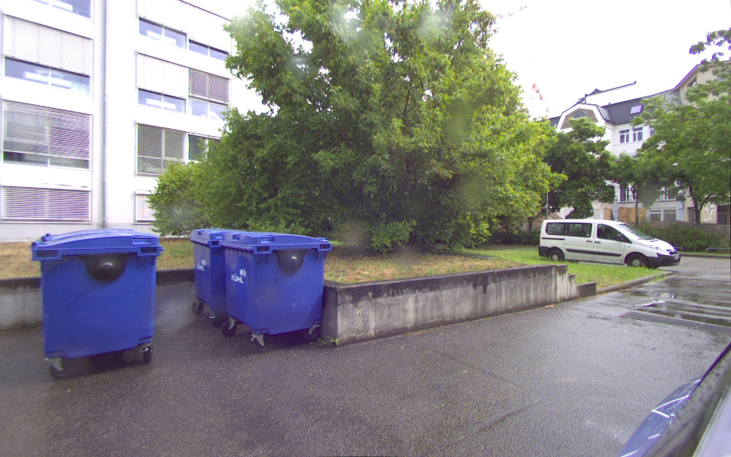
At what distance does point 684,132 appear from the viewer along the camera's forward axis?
27116 millimetres

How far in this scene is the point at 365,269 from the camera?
6401 mm

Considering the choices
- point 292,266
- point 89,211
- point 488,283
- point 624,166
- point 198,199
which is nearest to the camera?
point 292,266

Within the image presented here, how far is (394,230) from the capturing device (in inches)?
327

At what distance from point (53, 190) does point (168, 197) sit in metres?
5.09

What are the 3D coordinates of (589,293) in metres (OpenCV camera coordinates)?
(5.24, 1.52, 8.64)

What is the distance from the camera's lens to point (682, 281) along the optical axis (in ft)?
36.3

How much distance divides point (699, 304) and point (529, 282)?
396cm

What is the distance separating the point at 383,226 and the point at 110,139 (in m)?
14.1

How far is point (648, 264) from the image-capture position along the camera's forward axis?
43.4 ft

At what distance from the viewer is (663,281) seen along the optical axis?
12754 mm

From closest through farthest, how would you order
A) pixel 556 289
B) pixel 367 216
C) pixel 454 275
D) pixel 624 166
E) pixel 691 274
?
1. pixel 454 275
2. pixel 556 289
3. pixel 367 216
4. pixel 691 274
5. pixel 624 166

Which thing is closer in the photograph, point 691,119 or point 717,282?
point 717,282

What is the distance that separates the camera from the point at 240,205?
31.7ft

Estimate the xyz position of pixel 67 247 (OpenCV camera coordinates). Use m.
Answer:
(-2.68, 0.20, 3.46)

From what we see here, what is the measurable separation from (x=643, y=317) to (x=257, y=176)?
101 ft

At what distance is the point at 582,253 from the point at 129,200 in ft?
64.2

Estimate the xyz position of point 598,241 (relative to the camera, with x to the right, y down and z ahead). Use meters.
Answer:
(9.44, 0.66, 15.00)

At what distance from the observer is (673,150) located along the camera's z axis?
33.3m

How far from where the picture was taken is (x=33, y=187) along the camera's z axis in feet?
47.7

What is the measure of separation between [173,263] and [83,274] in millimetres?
3992

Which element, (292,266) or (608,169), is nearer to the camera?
(292,266)
